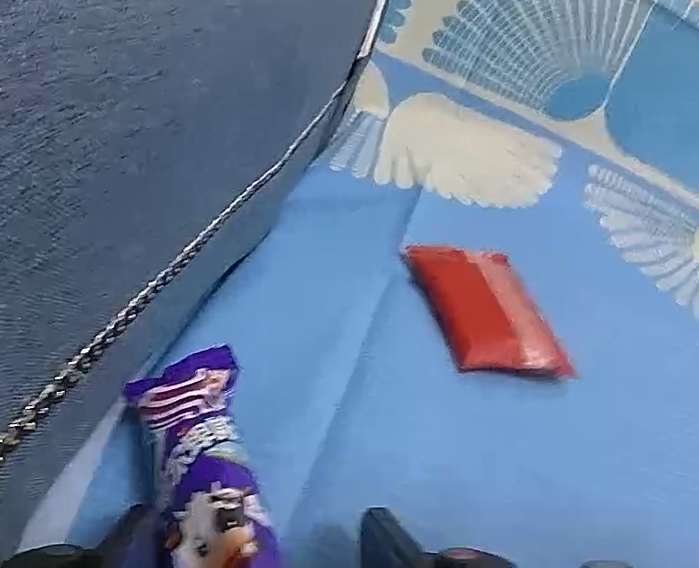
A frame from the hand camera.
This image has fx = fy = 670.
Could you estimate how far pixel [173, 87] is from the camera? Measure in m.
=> 0.148 meters
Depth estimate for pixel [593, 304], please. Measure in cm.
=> 36.1 centimeters
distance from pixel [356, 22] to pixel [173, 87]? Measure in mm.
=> 271 millimeters
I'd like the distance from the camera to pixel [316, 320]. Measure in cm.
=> 26.7 centimeters
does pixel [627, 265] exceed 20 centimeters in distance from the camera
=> yes
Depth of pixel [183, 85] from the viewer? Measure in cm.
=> 15.5 centimeters
